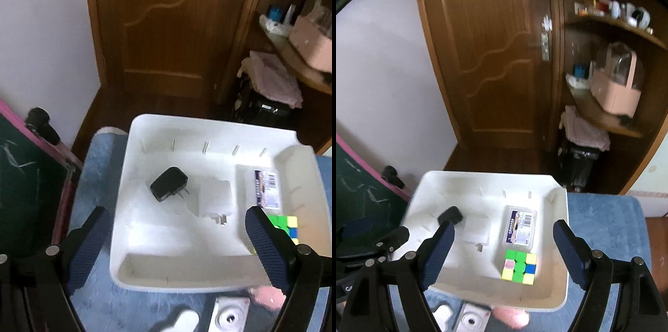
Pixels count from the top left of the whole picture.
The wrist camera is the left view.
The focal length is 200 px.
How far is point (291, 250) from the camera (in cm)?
6.8
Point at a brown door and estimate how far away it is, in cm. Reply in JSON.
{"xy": [169, 20], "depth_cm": 90.7}
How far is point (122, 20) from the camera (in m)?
0.91
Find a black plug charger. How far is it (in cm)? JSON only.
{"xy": [169, 183], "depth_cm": 31.0}
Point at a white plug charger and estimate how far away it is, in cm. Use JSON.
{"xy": [214, 198], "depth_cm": 29.9}
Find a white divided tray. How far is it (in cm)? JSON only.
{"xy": [208, 124], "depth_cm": 30.8}
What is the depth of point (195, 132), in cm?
32.5
